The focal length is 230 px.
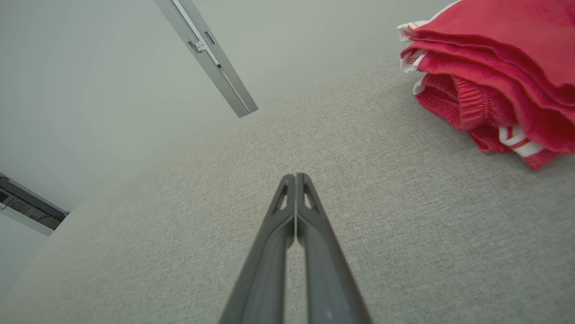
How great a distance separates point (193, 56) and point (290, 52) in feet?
0.913

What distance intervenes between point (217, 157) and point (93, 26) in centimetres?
58.3

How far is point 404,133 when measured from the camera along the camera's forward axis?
221 millimetres

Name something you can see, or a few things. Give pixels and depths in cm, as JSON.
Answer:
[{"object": "garment", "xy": [493, 84], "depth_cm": 13.9}]

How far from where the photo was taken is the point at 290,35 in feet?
2.037

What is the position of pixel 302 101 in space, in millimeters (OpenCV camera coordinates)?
(25, -99, 369)

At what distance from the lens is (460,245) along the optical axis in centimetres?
14.3

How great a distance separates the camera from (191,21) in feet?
1.924

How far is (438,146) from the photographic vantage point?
196 millimetres

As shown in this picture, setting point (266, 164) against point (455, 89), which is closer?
point (455, 89)

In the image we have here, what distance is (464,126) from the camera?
6.51 inches

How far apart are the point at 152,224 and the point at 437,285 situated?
319 mm

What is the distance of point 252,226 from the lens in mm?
222

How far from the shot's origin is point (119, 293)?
242mm

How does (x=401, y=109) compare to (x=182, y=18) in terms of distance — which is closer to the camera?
(x=401, y=109)

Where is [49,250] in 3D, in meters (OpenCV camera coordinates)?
(-0.480, 0.178, 0.428)

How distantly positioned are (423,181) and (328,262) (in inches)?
6.08

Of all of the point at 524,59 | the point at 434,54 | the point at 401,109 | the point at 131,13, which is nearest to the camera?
the point at 524,59
